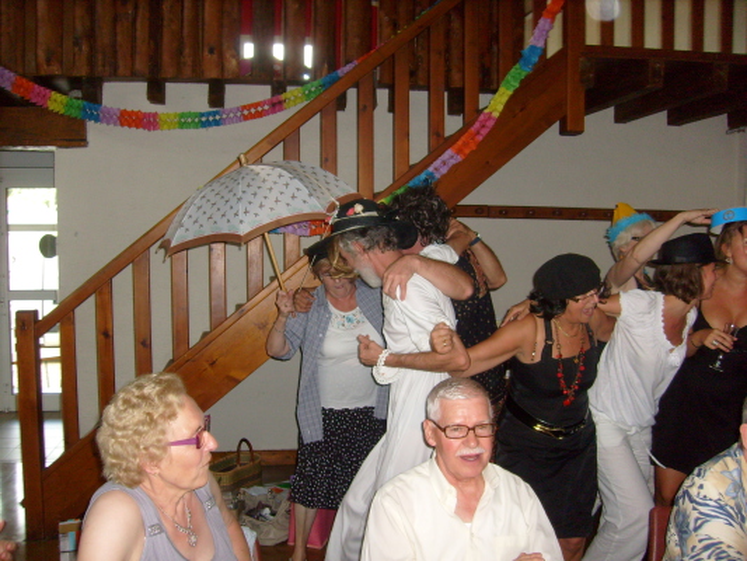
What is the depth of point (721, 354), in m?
2.921
